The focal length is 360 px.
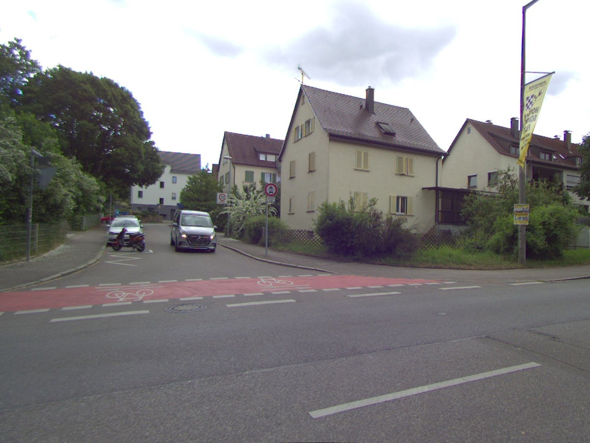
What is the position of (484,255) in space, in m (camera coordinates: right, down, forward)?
(8.22, 1.40, 15.17)

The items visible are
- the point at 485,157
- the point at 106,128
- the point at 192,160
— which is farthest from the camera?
the point at 192,160

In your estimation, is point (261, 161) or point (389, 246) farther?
point (261, 161)

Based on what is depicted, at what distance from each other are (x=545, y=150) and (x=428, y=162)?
55.3ft

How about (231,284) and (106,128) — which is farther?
(106,128)

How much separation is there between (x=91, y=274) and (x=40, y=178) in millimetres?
4214

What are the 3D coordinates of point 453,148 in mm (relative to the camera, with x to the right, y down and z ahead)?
(16859, -7492, 37519)

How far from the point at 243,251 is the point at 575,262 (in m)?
15.1

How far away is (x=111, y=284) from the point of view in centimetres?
937

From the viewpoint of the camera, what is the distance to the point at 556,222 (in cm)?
1612

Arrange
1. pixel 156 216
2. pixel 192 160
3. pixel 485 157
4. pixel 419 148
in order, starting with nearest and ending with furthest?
1. pixel 419 148
2. pixel 485 157
3. pixel 156 216
4. pixel 192 160

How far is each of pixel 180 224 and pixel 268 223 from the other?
5588 millimetres

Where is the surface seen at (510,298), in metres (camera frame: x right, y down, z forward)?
(4.74, 1.62, 7.66)

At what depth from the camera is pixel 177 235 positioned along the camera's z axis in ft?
59.3

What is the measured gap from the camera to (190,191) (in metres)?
44.6

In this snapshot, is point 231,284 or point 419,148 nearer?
point 231,284

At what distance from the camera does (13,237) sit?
13390 millimetres

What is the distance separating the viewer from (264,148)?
51305 millimetres

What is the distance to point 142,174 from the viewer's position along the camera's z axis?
43.6 metres

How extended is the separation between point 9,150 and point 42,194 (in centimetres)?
387

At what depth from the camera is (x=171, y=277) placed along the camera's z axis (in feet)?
34.4

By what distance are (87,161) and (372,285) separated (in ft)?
137

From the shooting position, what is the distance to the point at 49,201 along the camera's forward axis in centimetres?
1539
